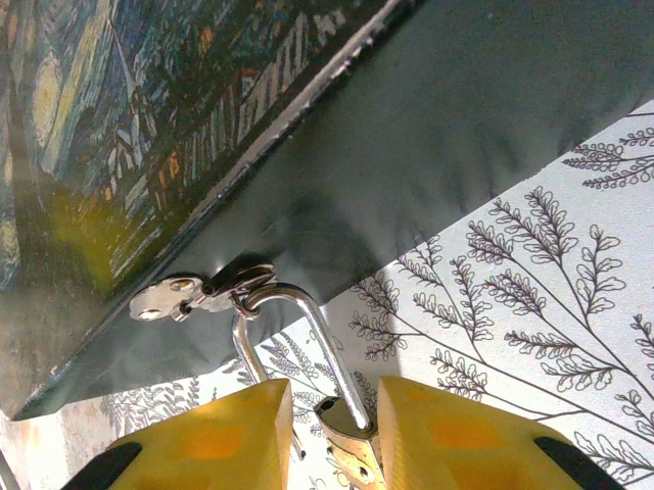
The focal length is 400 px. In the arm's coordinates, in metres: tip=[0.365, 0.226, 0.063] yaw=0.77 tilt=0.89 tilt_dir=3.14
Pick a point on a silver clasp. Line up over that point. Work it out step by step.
Silver clasp: pixel (199, 291)
Going straight down, the gripper lands at: (432, 367)
Gap right in the picture ~ -0.019 m
Gap up in the picture ~ 0.025 m
Picture right, in the arm's axes = (cos(yaw), sin(yaw)) = (cos(0.77), sin(0.77)) = (0.718, 0.696)
Picture up, in the arm's axes = (-sin(yaw), cos(yaw)) = (-0.696, 0.718)
Move = gap right * picture right + gap up * picture up = -0.019 * (0.718, 0.696) + 0.025 * (-0.696, 0.718) = (-0.031, 0.005) m
New position = tip + move = (0.365, 0.226) + (-0.031, 0.005) = (0.334, 0.231) m
Distance to move = sqrt((-0.031)**2 + 0.005**2) = 0.031 m
Lined up already (within 0.02 m)? 0.031 >= 0.02, so no
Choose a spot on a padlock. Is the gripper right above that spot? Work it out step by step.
Padlock: pixel (356, 451)
Going straight down, the gripper lands at: (432, 367)
Gap right in the picture ~ -0.019 m
Gap up in the picture ~ -0.026 m
Picture right, in the arm's axes = (cos(yaw), sin(yaw)) = (cos(0.77), sin(0.77)) = (0.718, 0.696)
Picture up, in the arm's axes = (-sin(yaw), cos(yaw)) = (-0.696, 0.718)
Move = gap right * picture right + gap up * picture up = -0.019 * (0.718, 0.696) + (-0.026) * (-0.696, 0.718) = (0.004, -0.032) m
New position = tip + move = (0.365, 0.226) + (0.004, -0.032) = (0.369, 0.194) m
Distance to move = sqrt(0.004**2 + (-0.032)**2) = 0.032 m
Lined up (within 0.02 m)? 0.032 >= 0.02, so no
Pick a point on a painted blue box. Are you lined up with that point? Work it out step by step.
Painted blue box: pixel (409, 123)
Going straight down, the gripper lands at: (432, 367)
Gap right in the picture ~ 0.033 m (as if seen from straight overhead; perspective puts the point's pixel left of the landing spot)
Gap up in the picture ~ 0.051 m
Picture right, in the arm's axes = (cos(yaw), sin(yaw)) = (cos(0.77), sin(0.77)) = (0.718, 0.696)
Picture up, in the arm's axes = (-sin(yaw), cos(yaw)) = (-0.696, 0.718)
Move = gap right * picture right + gap up * picture up = 0.033 * (0.718, 0.696) + 0.051 * (-0.696, 0.718) = (-0.012, 0.060) m
New position = tip + move = (0.365, 0.226) + (-0.012, 0.060) = (0.353, 0.286) m
Distance to move = sqrt((-0.012)**2 + 0.060**2) = 0.061 m
Lined up (within 0.02 m)? 0.061 >= 0.02, so no
